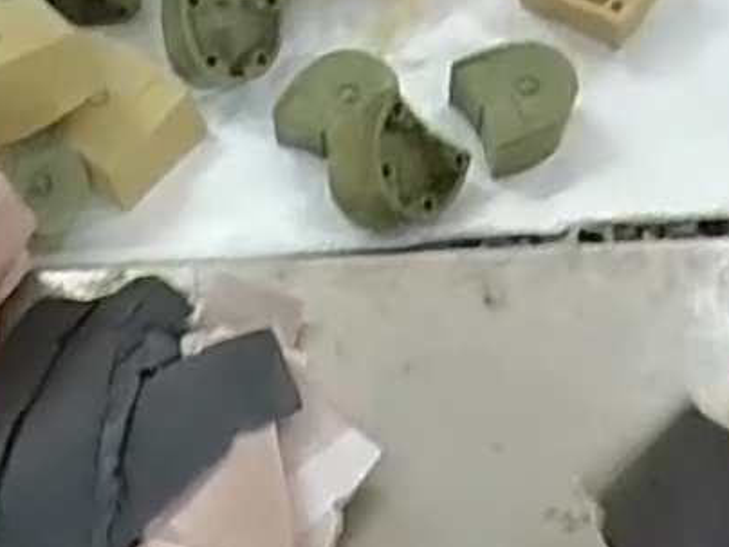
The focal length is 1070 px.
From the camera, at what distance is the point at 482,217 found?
1.370 feet

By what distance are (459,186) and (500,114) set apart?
34mm

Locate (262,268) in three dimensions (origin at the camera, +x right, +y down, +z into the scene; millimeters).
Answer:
(-38, -2, 393)

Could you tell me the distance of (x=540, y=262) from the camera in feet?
1.281

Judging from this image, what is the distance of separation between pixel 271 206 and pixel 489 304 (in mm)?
98

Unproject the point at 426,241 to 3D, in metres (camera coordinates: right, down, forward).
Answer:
(0.023, -0.012, 0.414)

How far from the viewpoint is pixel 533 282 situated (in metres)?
0.386

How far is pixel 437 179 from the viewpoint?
0.410m

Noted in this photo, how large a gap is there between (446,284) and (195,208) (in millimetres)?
108

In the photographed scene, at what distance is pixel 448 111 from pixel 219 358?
0.166 meters

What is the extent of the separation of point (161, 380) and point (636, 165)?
20.9 centimetres

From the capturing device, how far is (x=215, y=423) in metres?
0.324

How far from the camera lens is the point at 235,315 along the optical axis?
1.213 feet

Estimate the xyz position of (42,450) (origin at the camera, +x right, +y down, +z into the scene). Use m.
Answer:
(-0.095, 0.052, 0.309)

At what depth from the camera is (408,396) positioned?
0.364 metres

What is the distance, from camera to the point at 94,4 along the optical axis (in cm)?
46.9

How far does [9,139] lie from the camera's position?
0.402 m

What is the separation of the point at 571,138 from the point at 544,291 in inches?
3.26
